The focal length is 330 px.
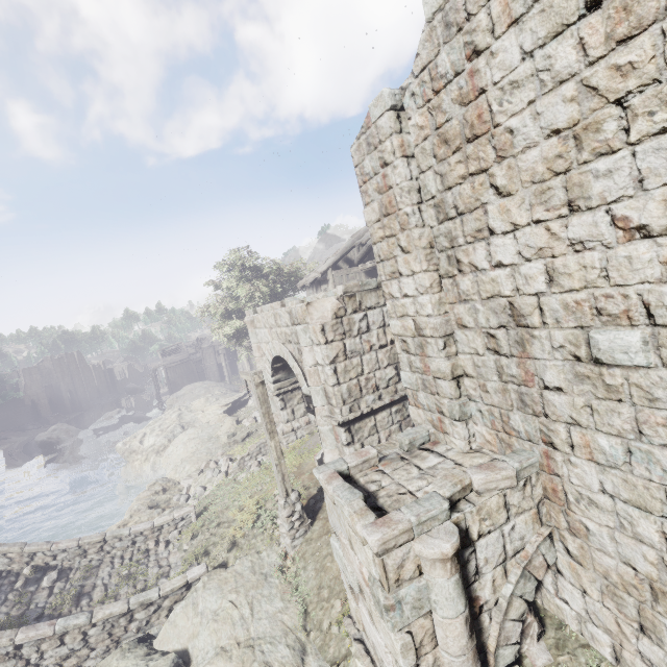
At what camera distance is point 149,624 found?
28.5ft

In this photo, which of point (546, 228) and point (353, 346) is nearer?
point (546, 228)

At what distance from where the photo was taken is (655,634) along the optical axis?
12.6 feet

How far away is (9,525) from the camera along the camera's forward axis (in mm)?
21703

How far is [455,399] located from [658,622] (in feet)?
10.6

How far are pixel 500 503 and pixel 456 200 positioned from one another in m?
4.22

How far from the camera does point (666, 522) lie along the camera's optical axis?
3.49 m

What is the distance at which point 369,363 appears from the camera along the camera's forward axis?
10188 mm

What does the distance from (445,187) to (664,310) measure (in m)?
2.99

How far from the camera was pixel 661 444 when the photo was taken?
3.35 m

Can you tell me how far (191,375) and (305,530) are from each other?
204 ft

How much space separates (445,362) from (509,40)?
4069 mm

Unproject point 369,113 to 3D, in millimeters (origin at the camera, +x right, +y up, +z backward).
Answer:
(587, 3596, -5441)

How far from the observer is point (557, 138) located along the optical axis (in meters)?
3.46

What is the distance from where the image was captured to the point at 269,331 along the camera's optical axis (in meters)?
13.3

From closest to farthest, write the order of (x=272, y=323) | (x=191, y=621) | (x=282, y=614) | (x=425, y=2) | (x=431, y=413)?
(x=425, y=2) < (x=431, y=413) < (x=282, y=614) < (x=191, y=621) < (x=272, y=323)

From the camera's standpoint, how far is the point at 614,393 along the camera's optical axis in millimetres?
3609

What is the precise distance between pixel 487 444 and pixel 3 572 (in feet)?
47.0

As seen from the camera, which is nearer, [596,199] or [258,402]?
[596,199]

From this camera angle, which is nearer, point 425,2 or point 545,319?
point 545,319

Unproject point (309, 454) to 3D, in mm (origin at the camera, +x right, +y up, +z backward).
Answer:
(-975, -4835, -13281)

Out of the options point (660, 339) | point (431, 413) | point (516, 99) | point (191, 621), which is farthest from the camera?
point (191, 621)

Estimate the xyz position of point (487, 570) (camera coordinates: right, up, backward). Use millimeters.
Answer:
(2033, -3135, -4410)
